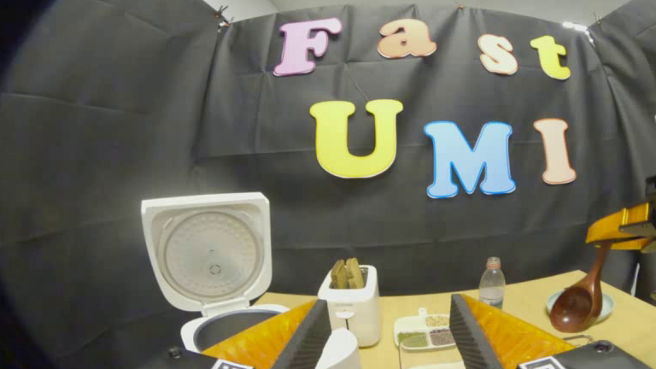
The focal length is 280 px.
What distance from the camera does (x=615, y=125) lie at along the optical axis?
0.63m

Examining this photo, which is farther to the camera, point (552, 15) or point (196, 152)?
point (552, 15)

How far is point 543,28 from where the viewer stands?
0.75 m

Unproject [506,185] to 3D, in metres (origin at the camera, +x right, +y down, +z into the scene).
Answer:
(0.646, 0.006, 0.843)

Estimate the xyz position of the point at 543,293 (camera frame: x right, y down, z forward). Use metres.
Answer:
(0.665, 0.411, 0.601)

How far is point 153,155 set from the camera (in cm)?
87.2

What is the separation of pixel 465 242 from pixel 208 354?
98.5cm

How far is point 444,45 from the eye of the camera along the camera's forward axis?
907 mm

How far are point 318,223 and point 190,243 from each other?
23.20 inches

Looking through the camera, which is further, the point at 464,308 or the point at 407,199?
the point at 407,199

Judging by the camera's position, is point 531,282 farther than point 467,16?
No

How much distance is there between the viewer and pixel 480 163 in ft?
2.85

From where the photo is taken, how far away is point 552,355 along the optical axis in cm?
5.1

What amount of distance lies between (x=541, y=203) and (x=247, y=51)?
1.45 m

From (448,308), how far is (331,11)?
1.44 meters

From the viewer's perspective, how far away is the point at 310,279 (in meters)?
1.00

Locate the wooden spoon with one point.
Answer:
[579,300]

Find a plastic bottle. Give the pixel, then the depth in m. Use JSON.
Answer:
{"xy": [492, 283], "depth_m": 0.510}

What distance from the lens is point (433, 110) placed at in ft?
3.02

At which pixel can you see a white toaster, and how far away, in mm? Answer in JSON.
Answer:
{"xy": [353, 308], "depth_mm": 557}
